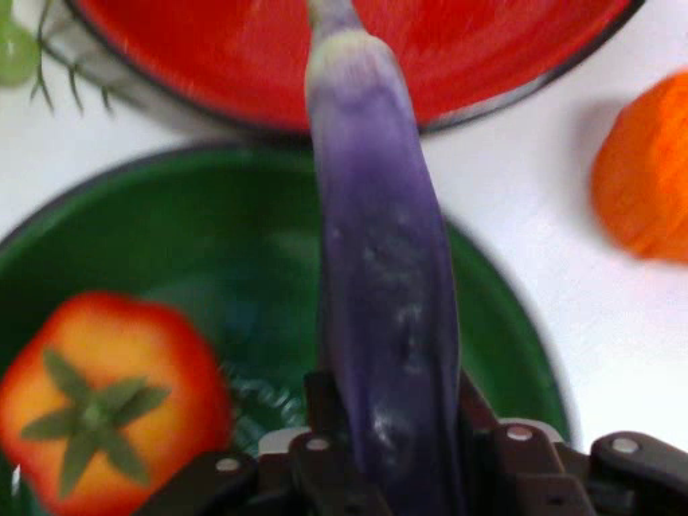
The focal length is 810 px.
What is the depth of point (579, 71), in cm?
30.2
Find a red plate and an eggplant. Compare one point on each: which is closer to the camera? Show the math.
Red plate: pixel (229, 54), depth ≈ 30.4 cm
Eggplant: pixel (387, 335), depth ≈ 16.7 cm
Depths: 16.7 < 30.4
Closer to the camera: eggplant
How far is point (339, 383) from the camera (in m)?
0.172
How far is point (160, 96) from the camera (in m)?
0.312
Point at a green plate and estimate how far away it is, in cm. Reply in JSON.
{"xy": [206, 231], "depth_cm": 29.0}
